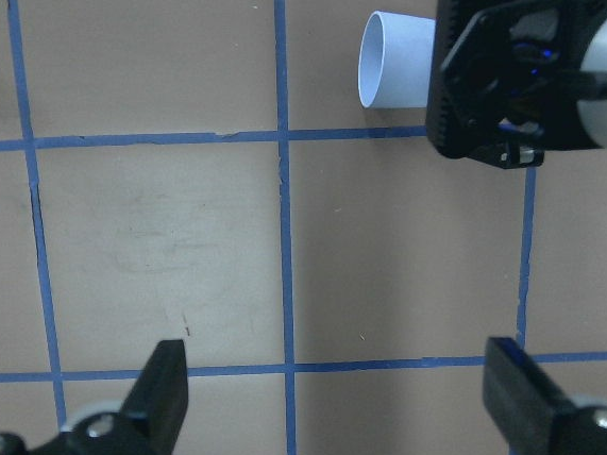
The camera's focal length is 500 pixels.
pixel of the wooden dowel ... Not in the image.
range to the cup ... 379 mm.
